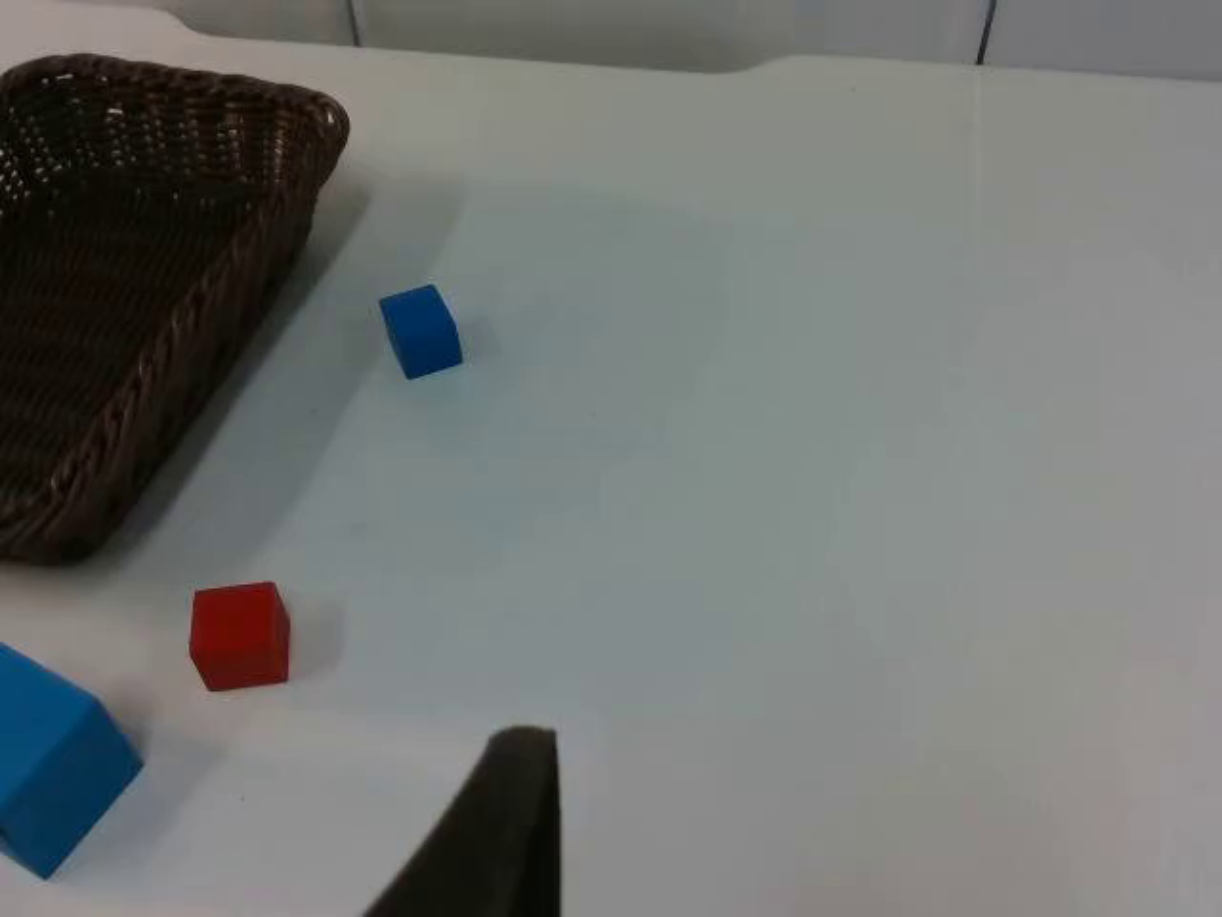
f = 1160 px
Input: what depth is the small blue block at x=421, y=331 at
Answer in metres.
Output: 0.532 m
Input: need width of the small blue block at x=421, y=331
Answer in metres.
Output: 0.030 m
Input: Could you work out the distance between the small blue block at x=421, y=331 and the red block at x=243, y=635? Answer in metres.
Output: 0.171 m
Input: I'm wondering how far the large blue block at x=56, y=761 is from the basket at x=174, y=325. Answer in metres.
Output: 0.192 m
